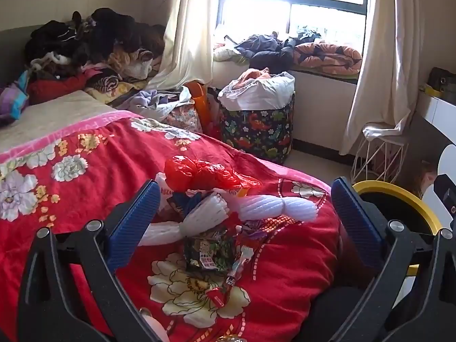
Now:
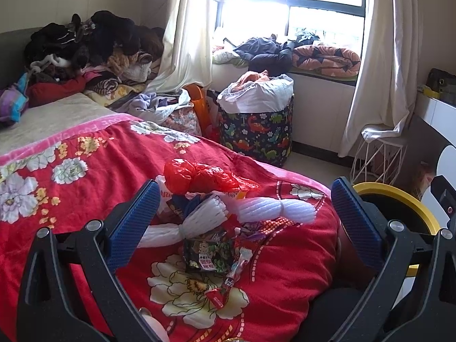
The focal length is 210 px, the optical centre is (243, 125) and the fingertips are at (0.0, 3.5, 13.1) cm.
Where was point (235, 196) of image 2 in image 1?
[237, 193]
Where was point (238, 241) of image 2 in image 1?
[239, 239]
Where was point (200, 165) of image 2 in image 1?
[201, 162]
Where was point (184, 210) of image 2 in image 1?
[185, 208]
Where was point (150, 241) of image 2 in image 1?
[150, 239]
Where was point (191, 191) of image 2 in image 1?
[192, 188]
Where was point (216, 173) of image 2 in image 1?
[217, 170]
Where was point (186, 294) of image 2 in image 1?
[187, 293]
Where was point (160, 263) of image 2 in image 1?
[160, 262]
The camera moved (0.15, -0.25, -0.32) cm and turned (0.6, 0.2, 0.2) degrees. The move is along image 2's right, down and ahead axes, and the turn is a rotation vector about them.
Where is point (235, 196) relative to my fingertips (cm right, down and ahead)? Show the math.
Match in image 1: (237, 193)
Lens distortion: small
Corrected for the turn = (237, 193) rotated by (-0.6, -0.2, -0.2) degrees = (236, 195)
Parallax in x = 236 - 235 = 1 px, too small to triangulate
Depth by eye ≈ 29.0 cm
Right of the camera ≈ -1.0 cm
Down from the camera ≈ 10.2 cm
From the fingertips = (right, down, depth) - fingertips = (-1.0, 10.2, 29.0) - (0.0, 3.5, 13.1) = (-1.0, 6.7, 15.9) cm
Is that point where the fingertips would close? no
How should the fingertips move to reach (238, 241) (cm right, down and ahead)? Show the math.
Match in image 1: (239, 239)
Lens distortion: too large to triangulate
Depth by eye ≈ 26.2 cm
Right of the camera ≈ -0.7 cm
Down from the camera ≈ 16.4 cm
From the fingertips = (right, down, depth) - fingertips = (-0.7, 16.4, 26.2) - (0.0, 3.5, 13.1) = (-0.7, 12.9, 13.1) cm
Is that point where the fingertips would close? no
